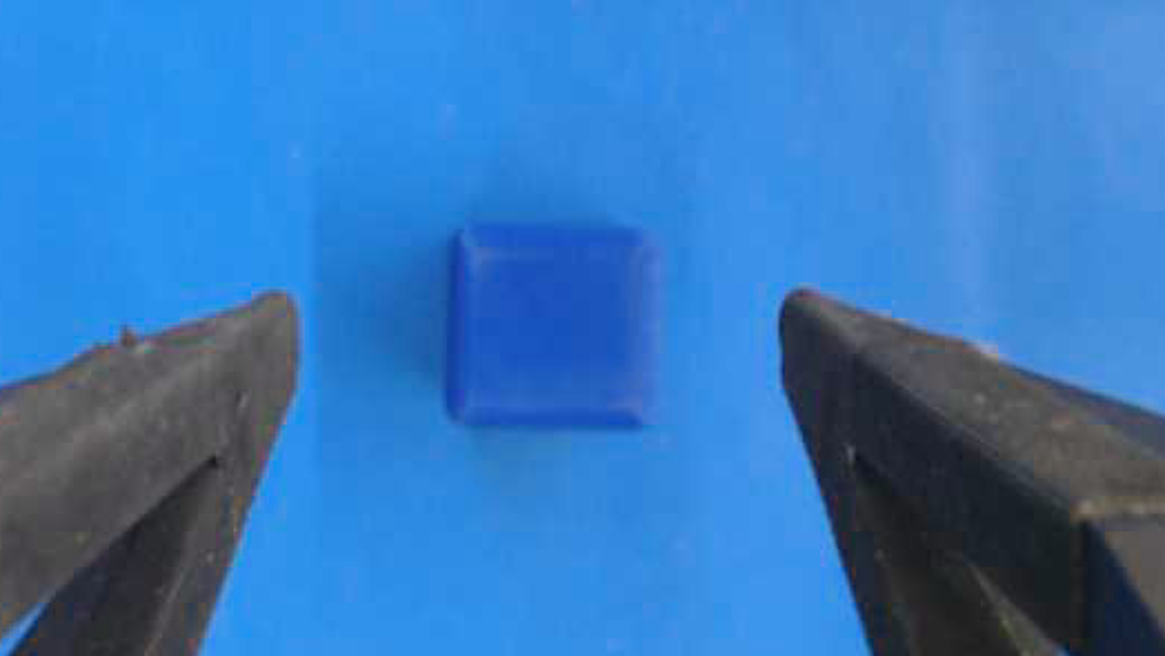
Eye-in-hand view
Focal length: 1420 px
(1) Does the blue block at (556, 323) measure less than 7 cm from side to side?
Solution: Yes
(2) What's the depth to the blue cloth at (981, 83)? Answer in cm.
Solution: 30.3 cm
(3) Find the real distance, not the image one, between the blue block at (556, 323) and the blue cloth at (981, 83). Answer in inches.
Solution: 4.4 in
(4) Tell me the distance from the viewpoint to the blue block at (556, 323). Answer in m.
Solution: 0.263 m
